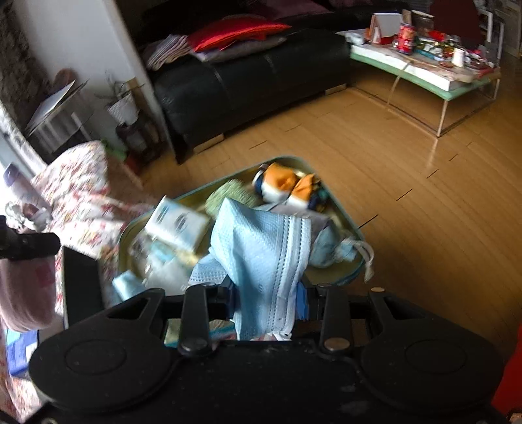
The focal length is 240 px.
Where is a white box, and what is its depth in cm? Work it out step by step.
Pixel: (178, 223)
Opposite edges: (168, 244), (187, 206)
Span in the image = √((187 − 168)² + (244 − 206)²) = 42 px
Physical span ≈ 5.4 cm
Depth = focal length × physical span / span in the image = 240 × 5.4 / 42 = 30.9 cm
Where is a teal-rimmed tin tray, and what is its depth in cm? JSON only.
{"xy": [346, 225], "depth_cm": 25.9}
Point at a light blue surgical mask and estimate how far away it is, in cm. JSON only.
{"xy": [261, 254], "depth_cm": 11.1}
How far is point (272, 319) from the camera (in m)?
0.116
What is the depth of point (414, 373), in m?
0.040
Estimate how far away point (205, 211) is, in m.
0.337
